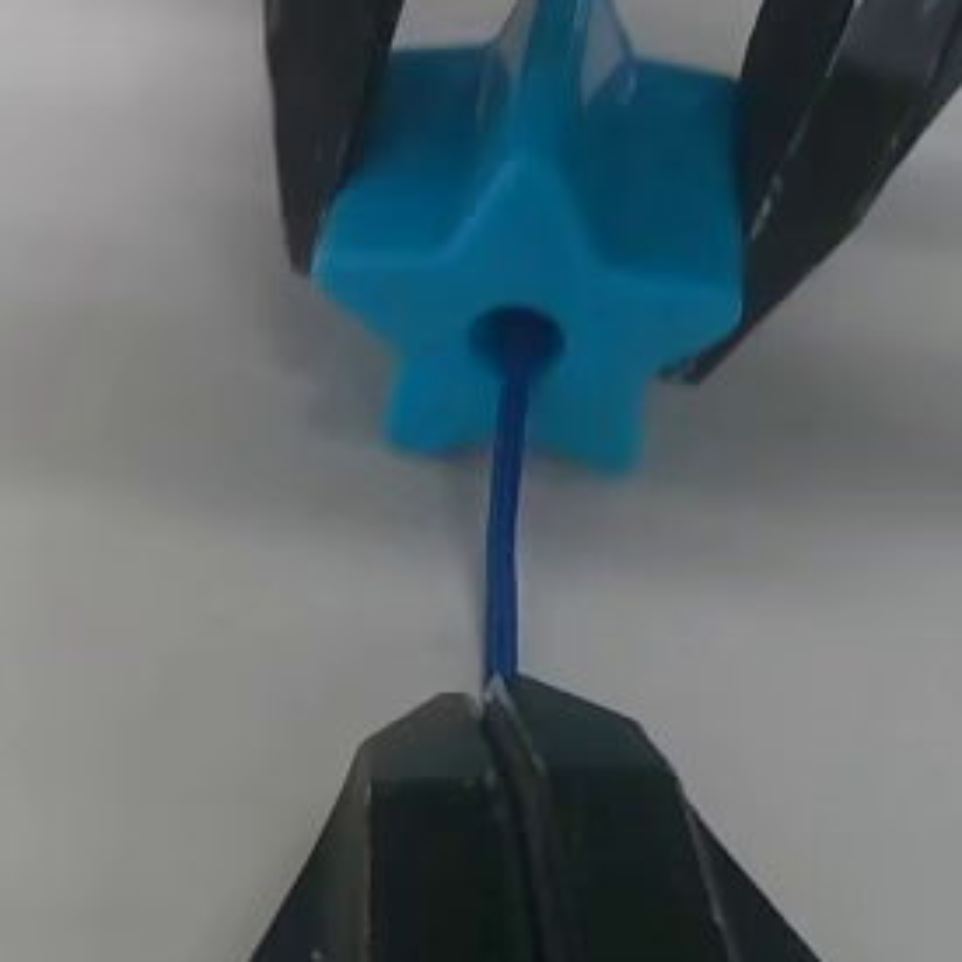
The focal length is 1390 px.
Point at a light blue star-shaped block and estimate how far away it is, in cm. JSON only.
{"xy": [547, 173], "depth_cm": 9.3}
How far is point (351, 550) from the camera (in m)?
0.11
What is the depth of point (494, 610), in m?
0.11
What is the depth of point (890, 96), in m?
0.09
